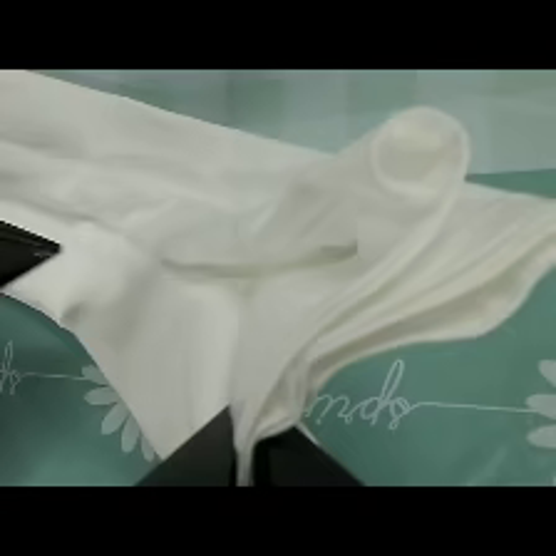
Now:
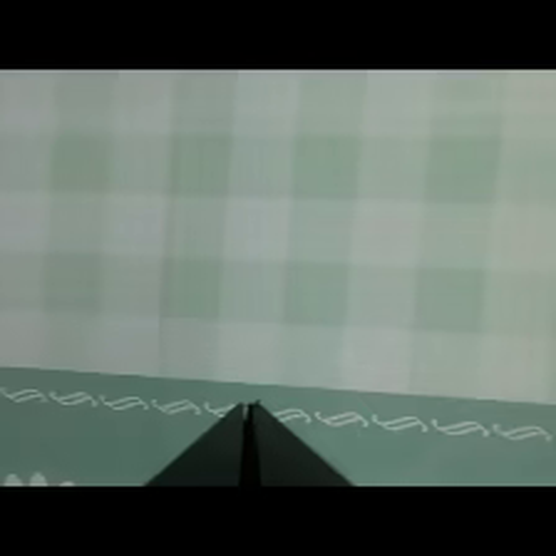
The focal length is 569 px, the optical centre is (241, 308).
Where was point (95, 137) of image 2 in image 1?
out of view
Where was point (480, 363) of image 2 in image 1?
out of view
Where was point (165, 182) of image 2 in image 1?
out of view
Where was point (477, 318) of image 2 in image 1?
out of view
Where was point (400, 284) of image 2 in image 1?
out of view
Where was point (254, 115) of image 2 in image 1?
out of view
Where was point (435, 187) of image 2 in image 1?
out of view
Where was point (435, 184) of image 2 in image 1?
out of view
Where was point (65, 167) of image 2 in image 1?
out of view
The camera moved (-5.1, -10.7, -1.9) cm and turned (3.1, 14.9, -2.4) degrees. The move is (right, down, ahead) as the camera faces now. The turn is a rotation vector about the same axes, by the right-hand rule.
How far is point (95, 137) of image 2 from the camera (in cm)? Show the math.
Match in image 1: out of view, so can't triangulate
Estimated depth ≈ 38.8 cm
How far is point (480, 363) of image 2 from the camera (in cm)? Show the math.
Match in image 1: out of view, so can't triangulate
Estimated depth ≈ 36.0 cm
